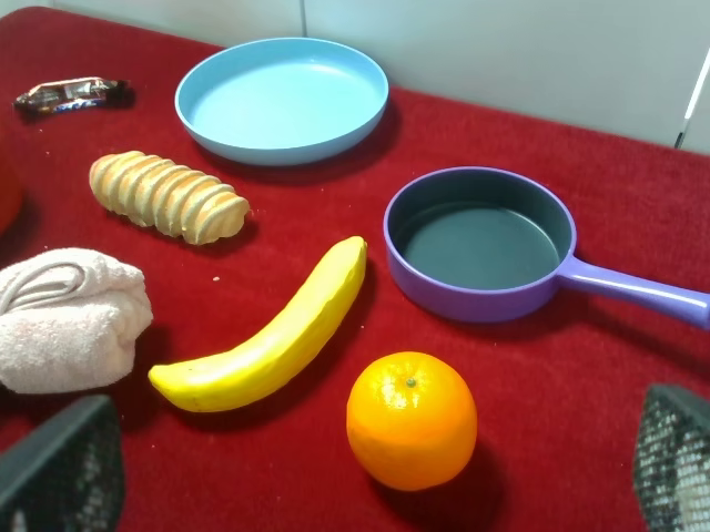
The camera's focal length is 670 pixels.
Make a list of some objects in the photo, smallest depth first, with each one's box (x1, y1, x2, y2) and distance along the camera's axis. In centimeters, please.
- orange fruit: [346, 351, 477, 491], 36.3 cm
- white towel: [0, 248, 153, 393], 41.4 cm
- yellow banana: [149, 236, 367, 412], 42.8 cm
- bread roll: [90, 151, 250, 245], 53.5 cm
- purple frying pan: [384, 167, 710, 329], 54.8 cm
- red round object: [0, 136, 22, 234], 57.7 cm
- brown candy bar: [13, 78, 134, 115], 70.2 cm
- blue plate: [175, 38, 388, 166], 70.2 cm

